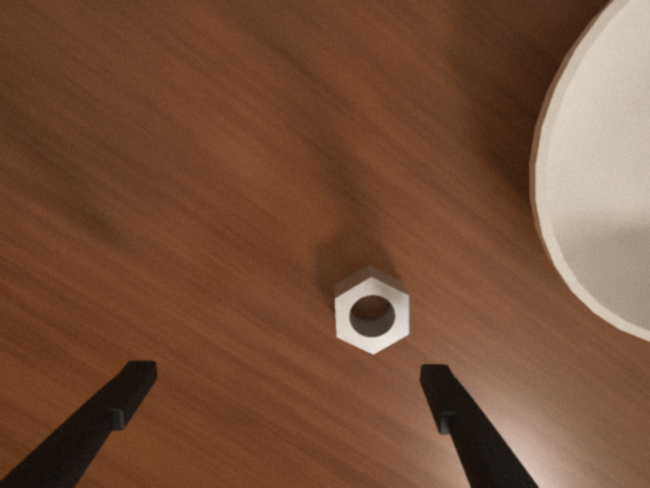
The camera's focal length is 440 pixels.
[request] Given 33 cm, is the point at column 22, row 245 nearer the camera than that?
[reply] Yes
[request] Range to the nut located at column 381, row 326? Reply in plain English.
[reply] Looks like 16.3 cm.
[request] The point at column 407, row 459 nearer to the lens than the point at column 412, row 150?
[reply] No
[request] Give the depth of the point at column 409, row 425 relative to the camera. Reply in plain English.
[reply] 18.3 cm from the camera.
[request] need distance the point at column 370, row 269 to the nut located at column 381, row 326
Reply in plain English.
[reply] About 2.2 cm.
